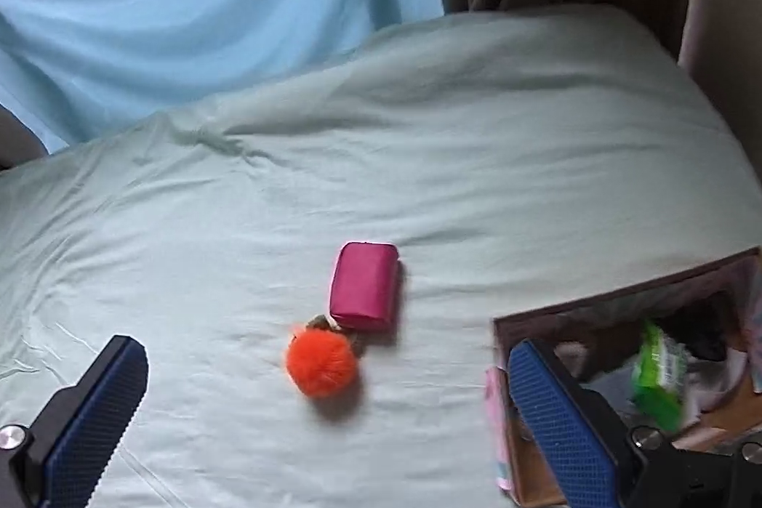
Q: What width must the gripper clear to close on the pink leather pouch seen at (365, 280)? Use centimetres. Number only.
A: 7.5
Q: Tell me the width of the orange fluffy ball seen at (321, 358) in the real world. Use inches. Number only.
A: 2.8
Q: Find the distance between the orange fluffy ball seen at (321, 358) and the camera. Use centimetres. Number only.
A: 45.0
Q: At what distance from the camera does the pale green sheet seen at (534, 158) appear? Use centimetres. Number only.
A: 54.9
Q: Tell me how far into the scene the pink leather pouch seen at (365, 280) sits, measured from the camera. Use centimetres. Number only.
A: 50.2
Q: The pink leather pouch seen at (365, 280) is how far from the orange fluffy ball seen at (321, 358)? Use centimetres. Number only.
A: 10.5
